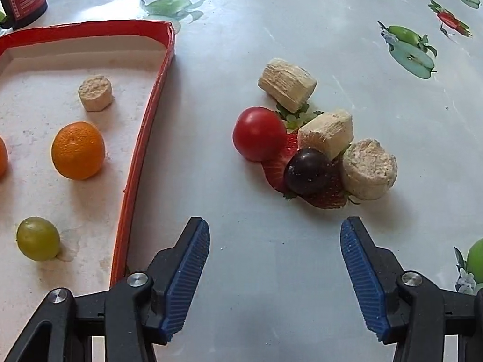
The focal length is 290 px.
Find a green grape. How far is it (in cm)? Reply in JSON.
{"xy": [38, 238], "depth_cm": 11.0}
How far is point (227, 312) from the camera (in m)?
0.131
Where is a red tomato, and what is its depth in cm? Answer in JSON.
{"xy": [259, 133], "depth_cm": 16.3}
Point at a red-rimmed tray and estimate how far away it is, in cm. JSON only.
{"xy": [148, 122], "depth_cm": 15.7}
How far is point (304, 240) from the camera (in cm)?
15.8
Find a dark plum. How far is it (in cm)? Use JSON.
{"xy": [307, 171], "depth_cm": 15.7}
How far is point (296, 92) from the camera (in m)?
0.187
